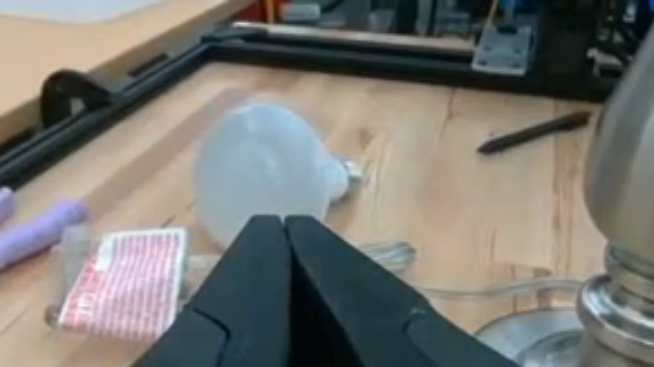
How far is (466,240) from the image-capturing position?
0.509m

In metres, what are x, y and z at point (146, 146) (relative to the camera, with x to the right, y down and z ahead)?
(-0.160, -0.033, 0.626)

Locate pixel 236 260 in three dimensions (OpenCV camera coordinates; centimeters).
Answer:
(-1.1, 0.9, 8.9)

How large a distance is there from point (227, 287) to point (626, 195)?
9.50 inches

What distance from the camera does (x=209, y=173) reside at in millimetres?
475

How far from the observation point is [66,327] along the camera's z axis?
39.3 centimetres

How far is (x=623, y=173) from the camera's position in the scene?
0.950 ft

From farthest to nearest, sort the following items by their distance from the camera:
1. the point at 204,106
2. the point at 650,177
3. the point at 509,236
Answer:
the point at 204,106 > the point at 509,236 > the point at 650,177

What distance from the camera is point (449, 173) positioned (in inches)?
23.76

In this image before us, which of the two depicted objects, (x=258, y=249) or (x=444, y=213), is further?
(x=444, y=213)

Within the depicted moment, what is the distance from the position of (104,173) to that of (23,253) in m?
0.140

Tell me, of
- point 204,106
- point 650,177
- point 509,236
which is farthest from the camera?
point 204,106

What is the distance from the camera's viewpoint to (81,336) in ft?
1.293

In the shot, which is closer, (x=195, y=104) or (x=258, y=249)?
(x=258, y=249)

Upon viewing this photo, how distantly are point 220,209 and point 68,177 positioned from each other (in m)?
0.166

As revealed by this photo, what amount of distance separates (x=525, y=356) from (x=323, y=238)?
28.4 centimetres

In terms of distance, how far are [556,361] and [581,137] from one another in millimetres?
360

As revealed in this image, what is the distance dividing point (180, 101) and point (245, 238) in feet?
2.142

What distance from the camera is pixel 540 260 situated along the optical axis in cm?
49.0

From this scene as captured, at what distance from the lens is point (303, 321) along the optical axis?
88mm

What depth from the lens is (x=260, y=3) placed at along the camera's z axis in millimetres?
1058

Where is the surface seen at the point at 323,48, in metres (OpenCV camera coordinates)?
(-0.007, -0.161, 0.860)
